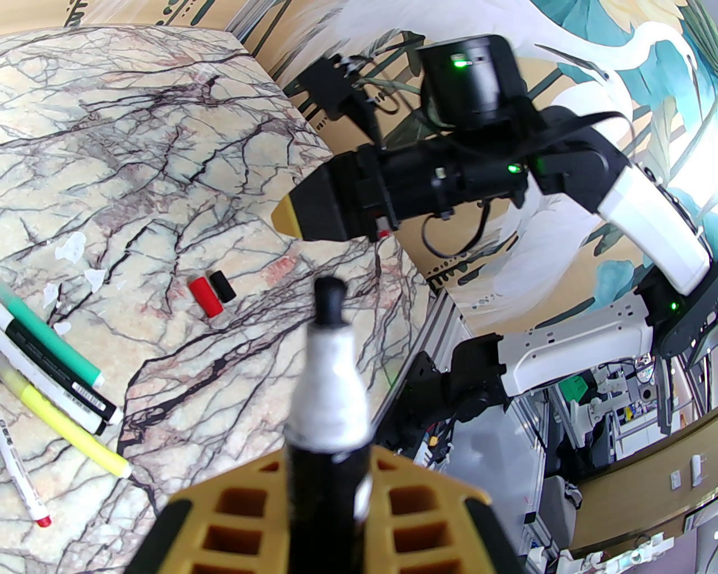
distance between the uncapped pen located at column 328, row 364 and the green pen located at column 56, row 338 (mm): 261
real distance the spot at pixel column 420, row 374 to the spot at pixel column 271, row 475 (mm): 485
the uncapped pen located at column 328, row 364 z distance from camera (mm): 51
